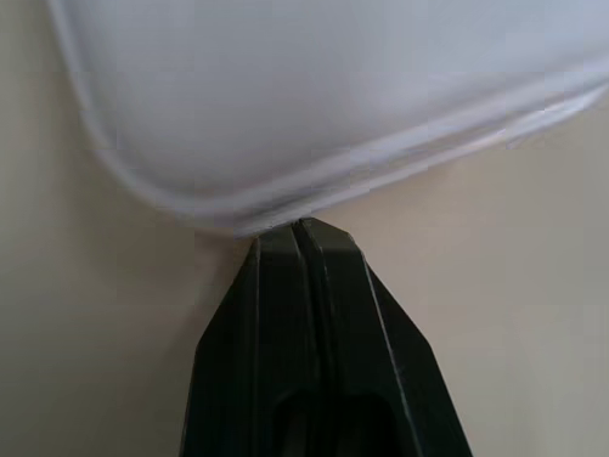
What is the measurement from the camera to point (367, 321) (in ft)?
0.213

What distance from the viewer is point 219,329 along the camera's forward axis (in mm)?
64

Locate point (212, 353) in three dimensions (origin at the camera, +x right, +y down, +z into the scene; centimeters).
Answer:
(-1.2, 1.6, 6.2)

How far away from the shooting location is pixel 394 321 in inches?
2.62

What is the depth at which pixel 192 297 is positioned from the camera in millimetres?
90

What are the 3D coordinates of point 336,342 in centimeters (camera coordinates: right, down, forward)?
(0.4, 1.4, 6.2)

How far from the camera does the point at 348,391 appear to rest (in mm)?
57

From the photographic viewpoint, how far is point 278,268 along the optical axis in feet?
0.232

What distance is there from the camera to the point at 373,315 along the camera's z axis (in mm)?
66

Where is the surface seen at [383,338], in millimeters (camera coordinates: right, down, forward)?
(10, 14, 64)

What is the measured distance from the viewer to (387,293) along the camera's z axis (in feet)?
0.232

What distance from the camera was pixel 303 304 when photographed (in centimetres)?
6.6
